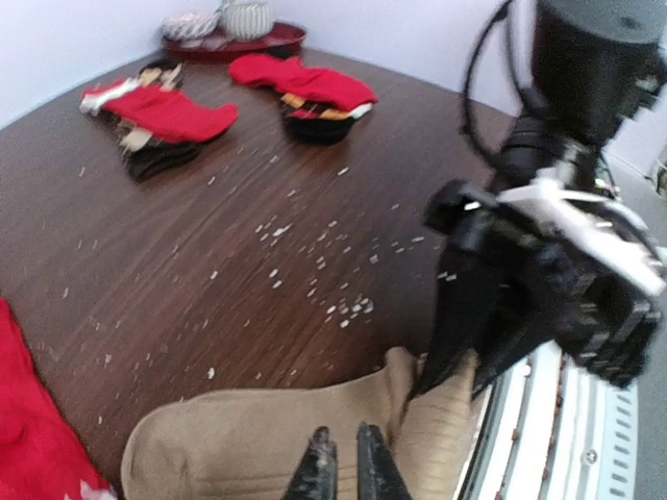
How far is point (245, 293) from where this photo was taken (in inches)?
8.89

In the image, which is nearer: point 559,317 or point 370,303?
point 559,317

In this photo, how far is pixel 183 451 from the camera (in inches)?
5.29

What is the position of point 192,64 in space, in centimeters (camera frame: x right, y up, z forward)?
(-26.0, 33.8, 50.1)

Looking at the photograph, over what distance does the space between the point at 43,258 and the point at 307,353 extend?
0.229m

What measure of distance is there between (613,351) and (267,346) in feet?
0.588

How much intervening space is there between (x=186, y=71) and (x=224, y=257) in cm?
42.3

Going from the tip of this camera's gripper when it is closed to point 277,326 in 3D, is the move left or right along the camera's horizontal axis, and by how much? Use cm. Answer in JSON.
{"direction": "left", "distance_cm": 4.2}

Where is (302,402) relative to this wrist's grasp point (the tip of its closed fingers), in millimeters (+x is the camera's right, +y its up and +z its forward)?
(-23, -24, 85)

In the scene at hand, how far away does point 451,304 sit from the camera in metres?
0.152

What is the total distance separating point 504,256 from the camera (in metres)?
0.141

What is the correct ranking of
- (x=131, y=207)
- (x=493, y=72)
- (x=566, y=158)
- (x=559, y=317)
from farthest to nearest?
(x=493, y=72), (x=131, y=207), (x=566, y=158), (x=559, y=317)

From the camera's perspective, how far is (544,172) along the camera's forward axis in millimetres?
143

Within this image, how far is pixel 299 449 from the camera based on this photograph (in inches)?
6.35

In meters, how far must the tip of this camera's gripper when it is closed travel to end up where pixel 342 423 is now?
0.088

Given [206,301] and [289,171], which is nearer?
[206,301]

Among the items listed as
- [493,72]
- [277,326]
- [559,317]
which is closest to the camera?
[559,317]

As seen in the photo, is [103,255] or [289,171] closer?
[103,255]

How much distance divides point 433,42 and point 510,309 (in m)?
0.585

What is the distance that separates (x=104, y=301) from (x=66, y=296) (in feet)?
0.117

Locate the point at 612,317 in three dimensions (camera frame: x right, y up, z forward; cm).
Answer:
(6.3, -1.3, 6.5)

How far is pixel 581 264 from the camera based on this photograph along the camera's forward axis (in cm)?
7.3

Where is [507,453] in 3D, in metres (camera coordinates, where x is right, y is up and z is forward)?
(0.100, -0.118, 0.175)

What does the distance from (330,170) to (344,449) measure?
0.248 m

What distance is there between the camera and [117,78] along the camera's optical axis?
17.80 inches

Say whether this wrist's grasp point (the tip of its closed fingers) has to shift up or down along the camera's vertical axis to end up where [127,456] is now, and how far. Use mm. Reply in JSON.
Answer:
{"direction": "down", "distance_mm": 37}

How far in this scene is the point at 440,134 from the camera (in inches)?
16.63
